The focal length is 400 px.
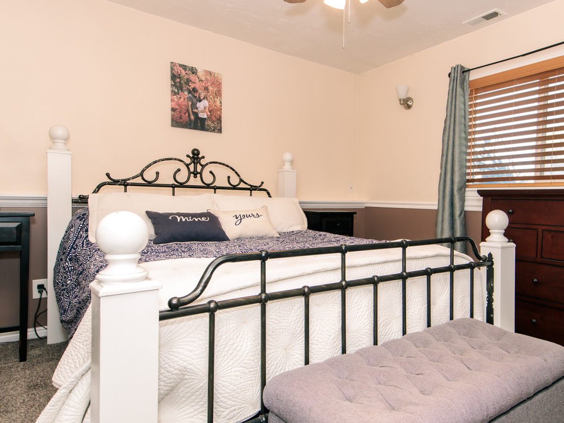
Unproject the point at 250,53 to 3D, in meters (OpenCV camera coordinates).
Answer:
(-0.25, -1.44, 3.79)

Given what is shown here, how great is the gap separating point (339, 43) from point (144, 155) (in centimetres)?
195

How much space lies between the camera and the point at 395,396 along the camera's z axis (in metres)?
1.00

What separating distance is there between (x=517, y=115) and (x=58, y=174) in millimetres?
3325

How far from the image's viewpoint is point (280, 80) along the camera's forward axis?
13.0ft

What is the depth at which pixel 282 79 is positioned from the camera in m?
3.98

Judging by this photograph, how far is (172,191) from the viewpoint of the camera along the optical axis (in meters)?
3.49

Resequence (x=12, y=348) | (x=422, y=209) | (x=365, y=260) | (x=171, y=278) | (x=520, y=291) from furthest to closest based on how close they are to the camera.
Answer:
(x=422, y=209) > (x=12, y=348) > (x=520, y=291) > (x=365, y=260) > (x=171, y=278)

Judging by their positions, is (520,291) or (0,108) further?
(0,108)

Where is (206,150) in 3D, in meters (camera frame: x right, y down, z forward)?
(-0.61, -0.53, 3.62)

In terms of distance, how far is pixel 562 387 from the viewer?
1235 millimetres

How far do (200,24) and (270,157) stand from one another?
1248mm

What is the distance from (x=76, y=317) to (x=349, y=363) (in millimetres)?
1415

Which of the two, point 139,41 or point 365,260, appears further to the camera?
point 139,41

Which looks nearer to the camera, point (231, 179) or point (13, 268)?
point (13, 268)

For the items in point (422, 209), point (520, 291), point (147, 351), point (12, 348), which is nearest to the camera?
point (147, 351)

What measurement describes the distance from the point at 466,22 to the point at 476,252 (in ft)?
7.42

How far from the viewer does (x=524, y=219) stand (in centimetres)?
231

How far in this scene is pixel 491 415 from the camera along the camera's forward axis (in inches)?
39.2

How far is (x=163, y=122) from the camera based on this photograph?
3439 millimetres

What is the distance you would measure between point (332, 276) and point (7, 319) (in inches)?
100

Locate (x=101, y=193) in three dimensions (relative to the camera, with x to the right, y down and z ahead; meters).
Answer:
(-1.14, -0.11, 2.87)

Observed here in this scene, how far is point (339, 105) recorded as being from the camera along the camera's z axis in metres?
4.36
